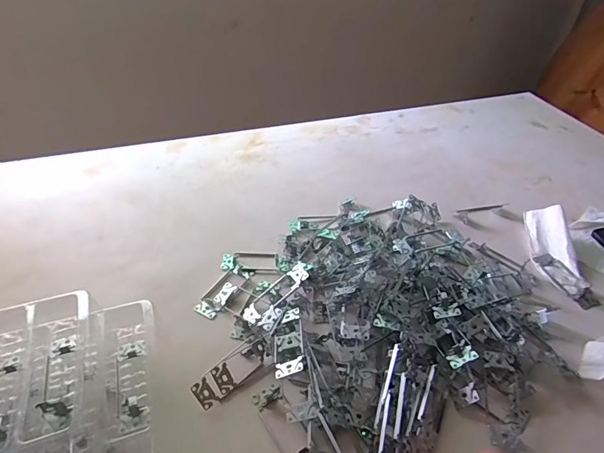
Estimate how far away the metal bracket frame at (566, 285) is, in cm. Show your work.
Opposite edges: (535, 255), (597, 306)
True size ≈ 12.3 cm
Size in the image = sqrt((597 - 535)^2 + (306 - 255)^2) = 80 px
Focal length ≈ 400 px
Depth = focal length * true size / size in the image = 400 * 12.3 / 80 = 61.5 cm
